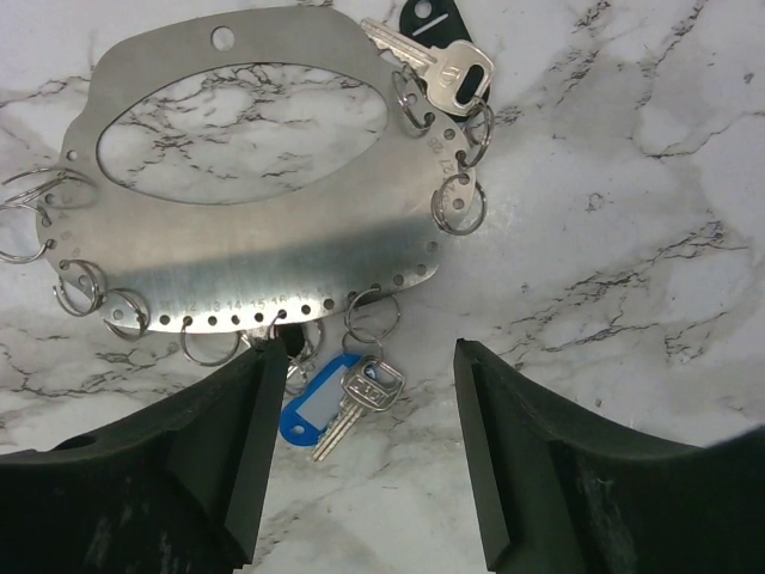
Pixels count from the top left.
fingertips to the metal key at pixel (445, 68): 11.0 cm
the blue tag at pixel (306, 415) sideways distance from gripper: 2.8 cm to the left
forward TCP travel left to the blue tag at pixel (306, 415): 0.7 cm
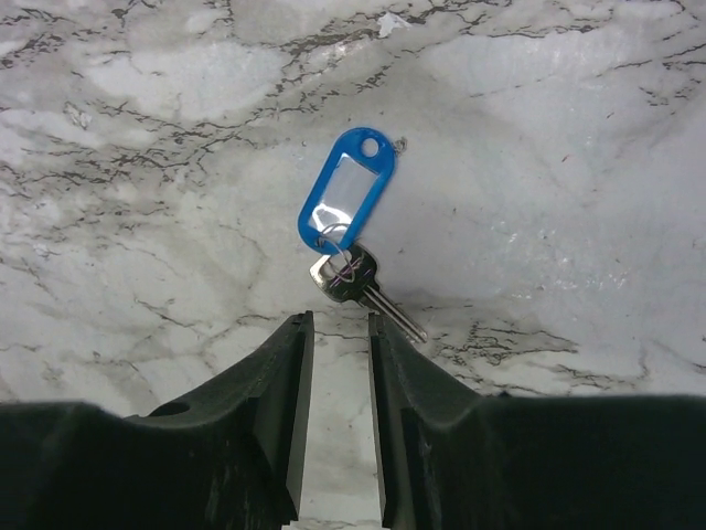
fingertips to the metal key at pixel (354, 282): 2.4 cm
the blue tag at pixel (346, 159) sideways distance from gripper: 0.3 cm to the right
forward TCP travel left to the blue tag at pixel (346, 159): 4.5 cm
